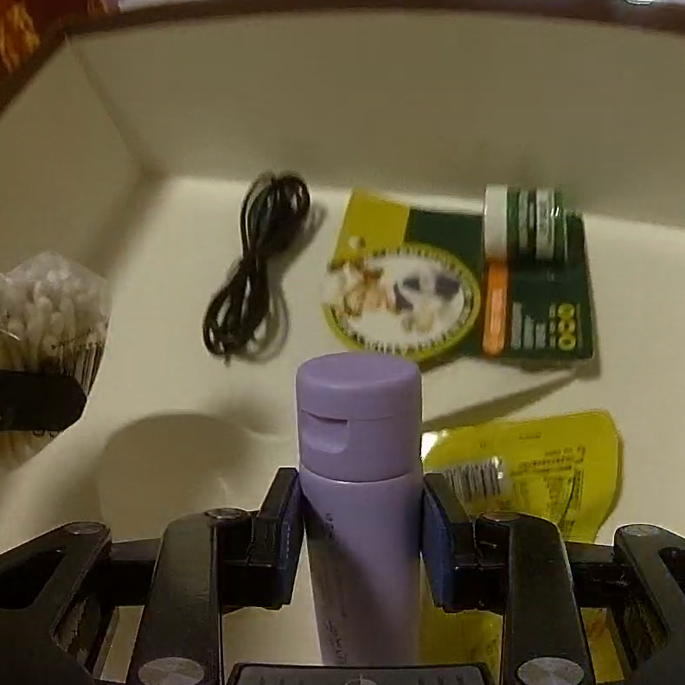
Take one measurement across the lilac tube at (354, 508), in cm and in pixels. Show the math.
Real span ≈ 2.1 cm
Opposite edges: (305, 510), (420, 507)
Span in the image = sqrt((420 - 305)^2 + (510 - 507)^2) = 115 px
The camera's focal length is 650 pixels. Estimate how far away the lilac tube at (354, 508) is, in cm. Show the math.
Depth = focal length * real span / span in the image = 650 * 2.1 / 115 = 11.9 cm
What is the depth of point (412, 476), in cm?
11.2
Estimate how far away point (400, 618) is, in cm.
11.4
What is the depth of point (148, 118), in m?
0.310
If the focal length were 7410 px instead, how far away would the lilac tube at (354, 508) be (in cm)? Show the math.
Depth = focal length * real span / span in the image = 7410 * 2.1 / 115 = 135.3 cm
